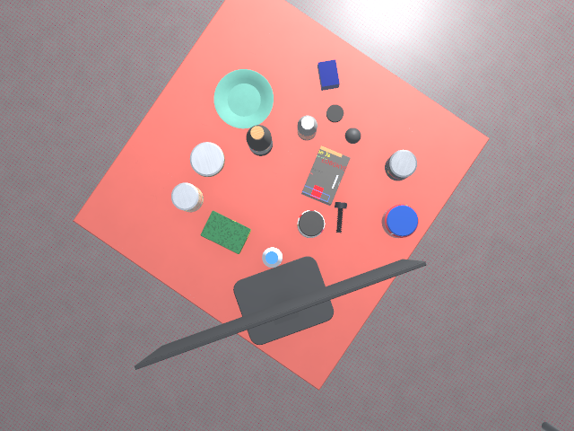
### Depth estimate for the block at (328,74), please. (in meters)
2.23

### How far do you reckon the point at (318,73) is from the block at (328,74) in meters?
0.05

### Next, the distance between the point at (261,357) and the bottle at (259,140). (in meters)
1.18

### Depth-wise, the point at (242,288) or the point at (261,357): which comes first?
point at (242,288)

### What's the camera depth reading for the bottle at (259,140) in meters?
2.08

